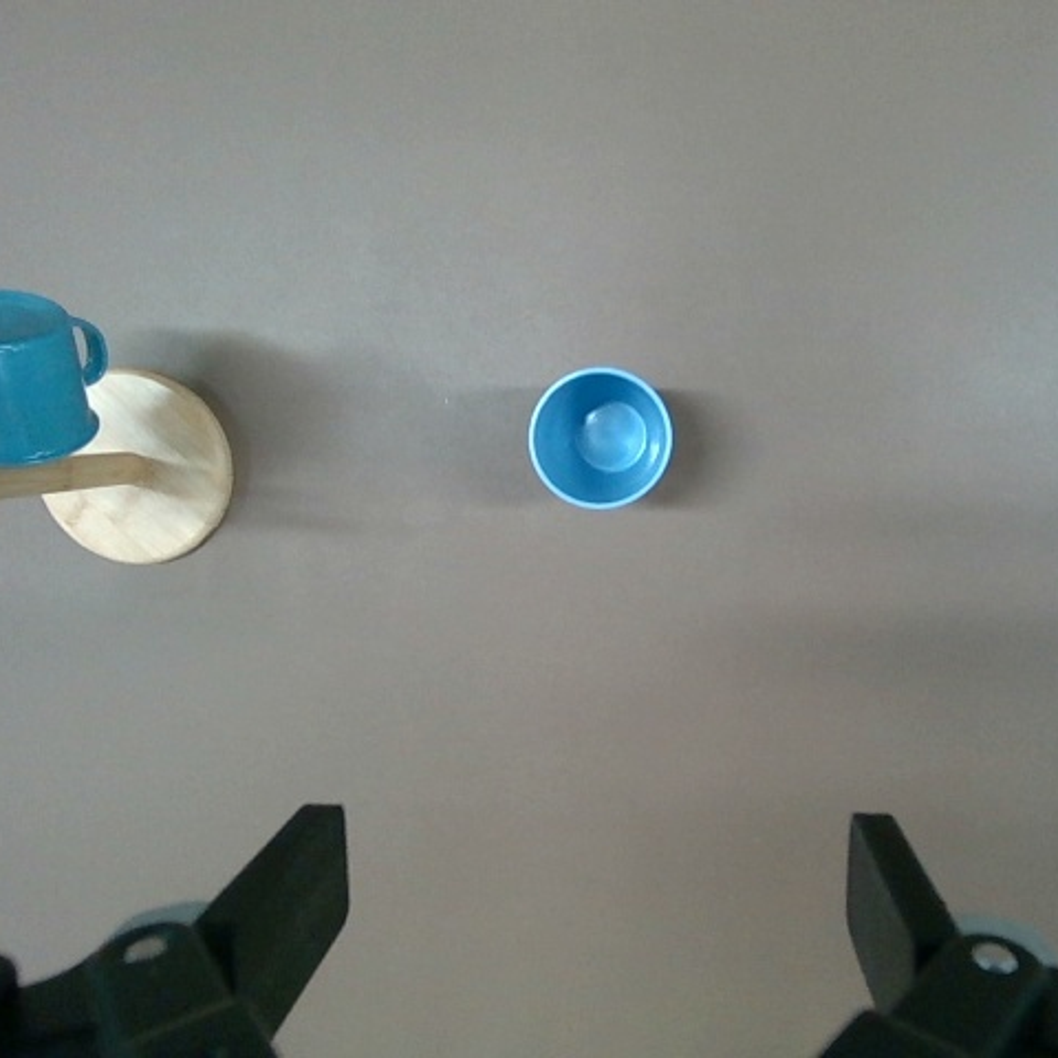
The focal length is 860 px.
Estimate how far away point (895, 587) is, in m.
0.59
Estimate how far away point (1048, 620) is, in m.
0.59
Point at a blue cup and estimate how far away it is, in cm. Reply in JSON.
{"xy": [16, 375], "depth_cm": 42.7}
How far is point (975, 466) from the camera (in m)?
0.58
